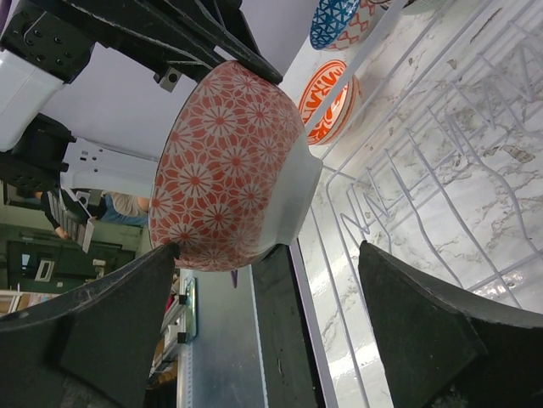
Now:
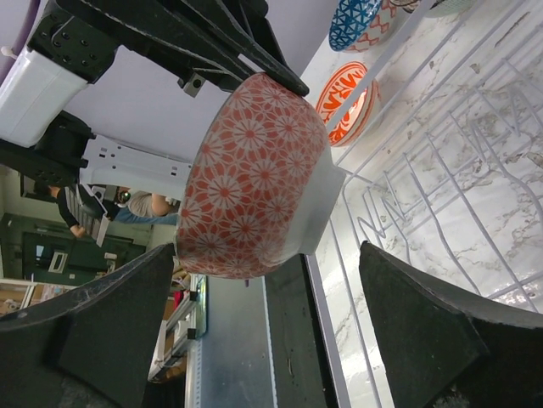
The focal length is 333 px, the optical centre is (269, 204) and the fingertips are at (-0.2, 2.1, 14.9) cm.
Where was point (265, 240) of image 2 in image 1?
[240, 229]
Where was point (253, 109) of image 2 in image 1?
[223, 96]
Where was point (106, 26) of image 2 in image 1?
[74, 18]
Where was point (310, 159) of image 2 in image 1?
[283, 146]
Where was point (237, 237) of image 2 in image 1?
[210, 226]
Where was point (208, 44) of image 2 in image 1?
[178, 33]
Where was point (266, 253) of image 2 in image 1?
[242, 243]
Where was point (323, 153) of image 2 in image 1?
[297, 140]
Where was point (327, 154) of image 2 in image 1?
[302, 141]
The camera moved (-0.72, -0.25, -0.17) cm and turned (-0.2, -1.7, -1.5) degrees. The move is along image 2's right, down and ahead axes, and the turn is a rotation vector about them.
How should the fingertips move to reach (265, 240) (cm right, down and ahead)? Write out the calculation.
Same point in image 1: (240, 229)
Lens distortion: small
Corrected for the turn = (240, 229) rotated by (0.2, 1.7, 1.5) degrees = (249, 227)
Parallax in x = 249 − 265 = -16 px
Pixels from centre = 249 − 269 = -20 px
Depth = (focal length × move right − pixels from centre × move ahead) / parallax = (333 × (-0.72) − (-20) × (-0.17)) / (-16) = (-239.76 − 3.4) / (-16) = -243.16 / (-16) = 15.2 cm
Right of the camera = (x − centre x) × depth / focal length = (265 − 269) × 15.2 / 333 = -0.2 cm
Down from the camera = (y − centre y) × depth / focal length = (240 − 204) × 15.2 / 333 = 1.6 cm
Offset = (right, down, depth) − fingertips = (-0.2, 1.6, 15.2) − (-0.2, 2.1, 14.9) = (0.0, -0.5, 0.3) cm
Between the fingers? maybe
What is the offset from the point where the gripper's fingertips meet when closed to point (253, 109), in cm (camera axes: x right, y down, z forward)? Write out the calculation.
Same point in image 1: (223, 96)
Lens distortion: small
Corrected for the turn = (223, 96) rotated by (0.2, 1.7, 1.5) degrees = (236, 94)
Parallax in x = 236 − 253 = -17 px
Pixels from centre = 236 − 269 = -33 px
Depth = (focal length × move right − pixels from centre × move ahead) / parallax = (333 × (-0.72) − (-33) × (-0.17)) / (-17) = (-239.76 − 5.61) / (-17) = -245.37 / (-17) = 14.4 cm
Right of the camera = (x − centre x) × depth / focal length = (253 − 269) × 14.4 / 333 = -0.7 cm
Down from the camera = (y − centre y) × depth / focal length = (109 − 204) × 14.4 / 333 = -4.1 cm
Offset = (right, down, depth) − fingertips = (-0.7, -4.1, 14.4) − (-0.2, 2.1, 14.9) = (-0.5, -6.2, -0.5) cm
Between the fingers? no
